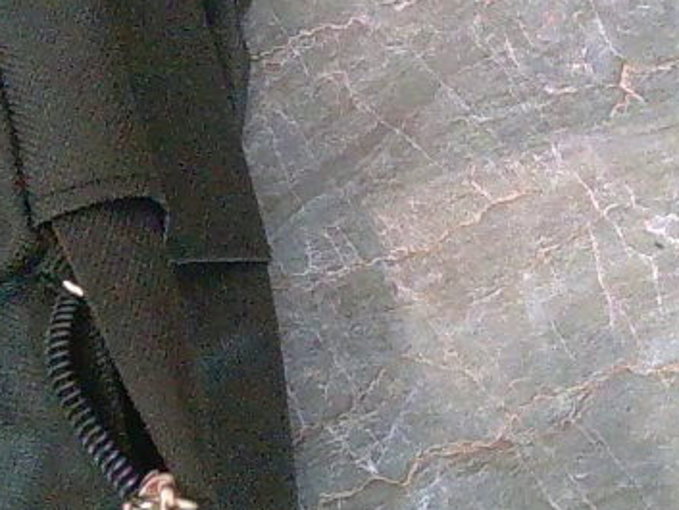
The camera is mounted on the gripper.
the surface at (341, 366) depth estimate: 0.207 m
line length the surface at (95, 291) to the table at (597, 204): 0.132 m
lens-to-table at (597, 204) distance: 0.194 m
measured depth of the surface at (564, 101): 0.200 m
the surface at (95, 291) depth (from camera): 0.113 m
the surface at (583, 357) depth from viewpoint: 0.190 m
